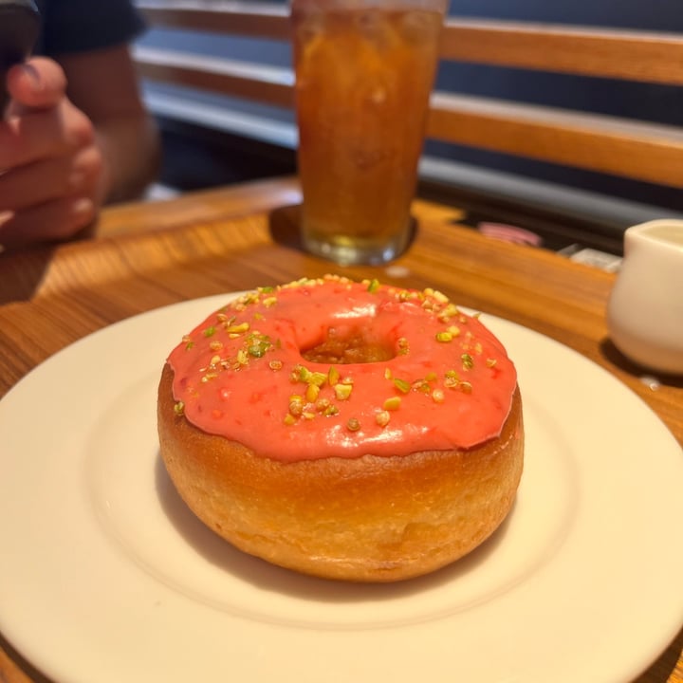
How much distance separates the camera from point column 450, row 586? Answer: 252 millimeters
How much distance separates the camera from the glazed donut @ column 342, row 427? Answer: 249 millimeters
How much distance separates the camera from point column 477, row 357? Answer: 277 millimeters
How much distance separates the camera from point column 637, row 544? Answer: 251 millimeters
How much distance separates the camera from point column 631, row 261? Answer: 339 millimeters
